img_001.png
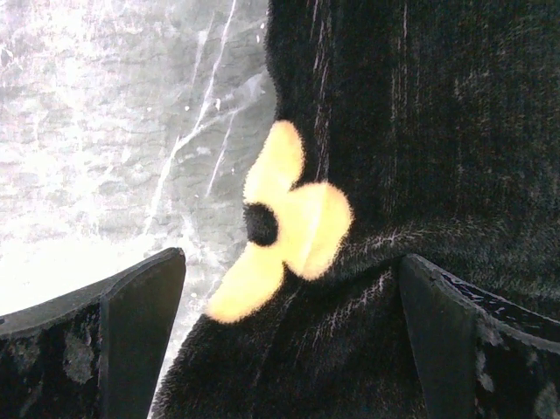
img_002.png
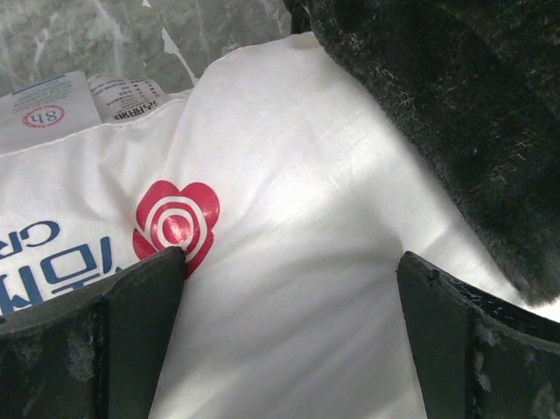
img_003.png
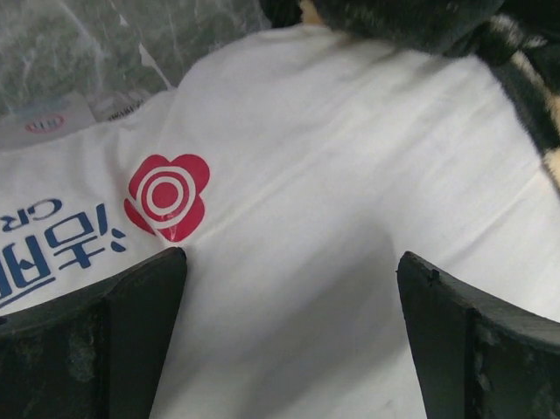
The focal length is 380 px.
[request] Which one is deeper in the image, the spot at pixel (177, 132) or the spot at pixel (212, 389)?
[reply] The spot at pixel (177, 132)
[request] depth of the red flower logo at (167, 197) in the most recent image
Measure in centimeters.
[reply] Around 15.8cm
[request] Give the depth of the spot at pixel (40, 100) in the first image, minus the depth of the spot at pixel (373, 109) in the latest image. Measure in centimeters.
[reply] 6.6cm
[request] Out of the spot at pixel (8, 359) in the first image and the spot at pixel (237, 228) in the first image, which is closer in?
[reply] The spot at pixel (8, 359) in the first image
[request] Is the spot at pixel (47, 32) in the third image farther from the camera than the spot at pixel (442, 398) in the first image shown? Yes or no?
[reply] Yes
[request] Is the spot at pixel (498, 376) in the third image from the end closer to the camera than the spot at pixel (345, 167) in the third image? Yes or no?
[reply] Yes
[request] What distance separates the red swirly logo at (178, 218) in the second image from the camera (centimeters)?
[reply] Around 14.9cm
